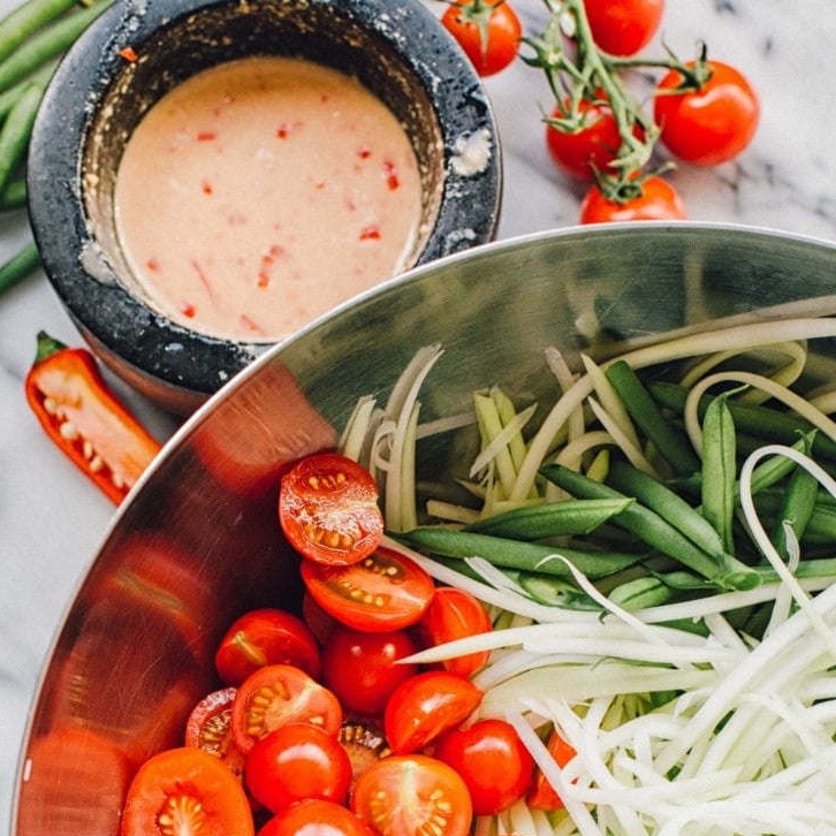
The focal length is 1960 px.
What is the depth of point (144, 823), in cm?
44.6
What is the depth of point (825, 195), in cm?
53.0
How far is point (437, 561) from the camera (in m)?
0.48
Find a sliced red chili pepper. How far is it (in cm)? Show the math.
Position in the image: (88, 417)
Edges: (37, 334), (134, 483)
Apparent span = √((134 - 37)² + (483 - 334)²) = 178 px
Physical span ≈ 4.6 cm
Distance = focal length × physical span / apparent span = 1960 × 4.6 / 178 = 50.7 cm
